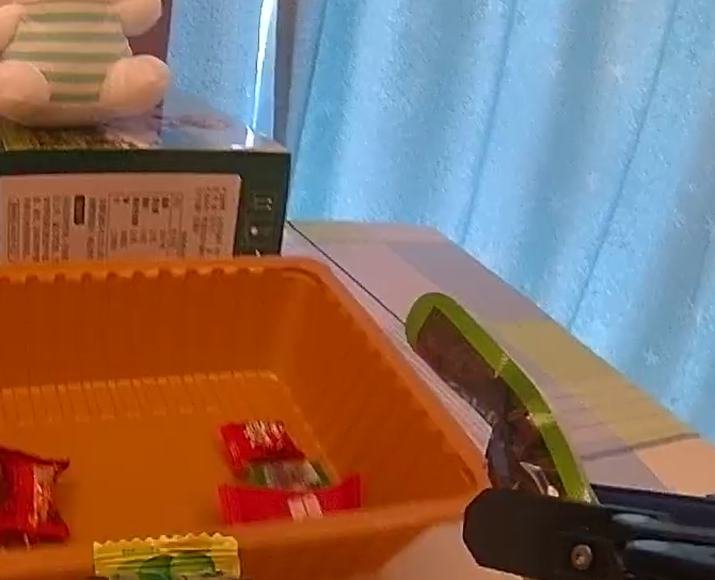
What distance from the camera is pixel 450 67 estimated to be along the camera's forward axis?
0.834m

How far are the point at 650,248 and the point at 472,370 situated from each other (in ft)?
2.887

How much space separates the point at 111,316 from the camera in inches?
16.44

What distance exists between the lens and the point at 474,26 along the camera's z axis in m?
0.809

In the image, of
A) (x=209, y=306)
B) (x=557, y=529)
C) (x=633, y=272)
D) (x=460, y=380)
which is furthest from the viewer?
(x=633, y=272)

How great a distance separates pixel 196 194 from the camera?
1.585 ft

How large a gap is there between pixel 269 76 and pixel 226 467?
46.0 centimetres

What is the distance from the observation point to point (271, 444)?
0.391 metres

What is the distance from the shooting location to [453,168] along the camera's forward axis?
0.877 meters

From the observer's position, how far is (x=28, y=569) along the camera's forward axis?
0.743ft

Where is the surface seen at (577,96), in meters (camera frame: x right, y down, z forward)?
(0.255, -0.220, 0.866)

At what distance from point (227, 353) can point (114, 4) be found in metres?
0.225

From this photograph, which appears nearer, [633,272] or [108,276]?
[108,276]

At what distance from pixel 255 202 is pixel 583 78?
0.511 meters

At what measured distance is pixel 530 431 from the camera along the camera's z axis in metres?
0.182

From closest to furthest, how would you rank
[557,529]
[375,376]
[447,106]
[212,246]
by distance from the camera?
1. [557,529]
2. [375,376]
3. [212,246]
4. [447,106]

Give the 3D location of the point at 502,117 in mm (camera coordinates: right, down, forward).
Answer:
(166, -193, 872)

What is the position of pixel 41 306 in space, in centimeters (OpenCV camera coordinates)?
(-16.5, 0.6, 39.7)

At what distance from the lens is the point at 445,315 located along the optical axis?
0.195 meters

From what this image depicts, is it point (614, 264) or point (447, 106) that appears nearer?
point (447, 106)

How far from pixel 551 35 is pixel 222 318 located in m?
0.582

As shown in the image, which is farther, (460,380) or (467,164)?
(467,164)

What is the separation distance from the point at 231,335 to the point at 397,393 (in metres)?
0.118
